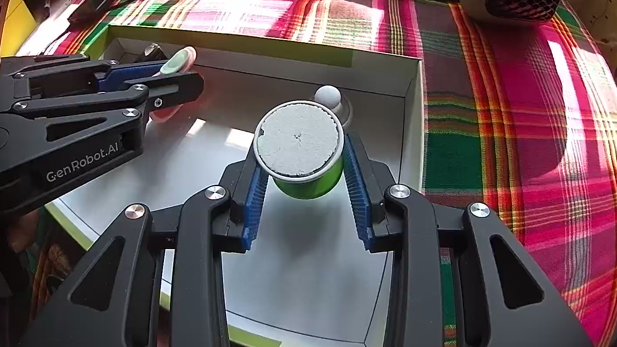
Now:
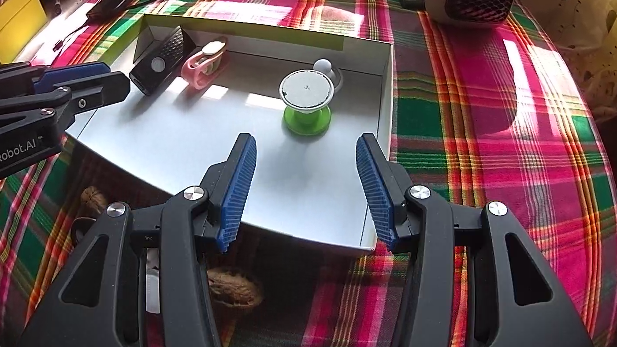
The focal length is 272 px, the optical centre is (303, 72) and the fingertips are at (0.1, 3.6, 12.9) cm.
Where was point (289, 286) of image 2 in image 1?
out of view
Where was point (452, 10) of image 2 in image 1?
[494, 5]
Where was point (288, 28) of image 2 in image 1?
[282, 40]
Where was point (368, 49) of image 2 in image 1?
[387, 65]
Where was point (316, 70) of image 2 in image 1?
[318, 103]
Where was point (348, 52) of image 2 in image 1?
[360, 69]
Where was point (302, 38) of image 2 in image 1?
[300, 52]
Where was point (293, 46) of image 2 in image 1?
[289, 63]
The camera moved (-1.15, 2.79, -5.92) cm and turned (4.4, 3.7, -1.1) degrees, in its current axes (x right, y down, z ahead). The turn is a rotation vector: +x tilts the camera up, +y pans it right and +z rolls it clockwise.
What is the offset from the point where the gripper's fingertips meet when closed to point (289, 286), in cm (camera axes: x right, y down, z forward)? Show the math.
Match in image 1: out of view, so can't triangulate
Depth ≈ 11.3 cm
Right of the camera ≈ -0.7 cm
Down from the camera ≈ 11.5 cm
From the fingertips = (right, down, depth) − fingertips = (-0.7, 11.5, 11.3) − (0.1, 3.6, 12.9) = (-0.8, 7.9, -1.6) cm
Between the fingers? no
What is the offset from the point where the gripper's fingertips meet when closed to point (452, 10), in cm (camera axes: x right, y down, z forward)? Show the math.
Match in image 1: (494, 5)
Lens distortion: too large to triangulate
Depth ≈ 25.1 cm
Right of the camera ≈ 15.8 cm
Down from the camera ≈ -6.6 cm
From the fingertips = (right, down, depth) − fingertips = (15.8, -6.6, 25.1) − (0.1, 3.6, 12.9) = (15.7, -10.2, 12.2) cm
Between the fingers? no
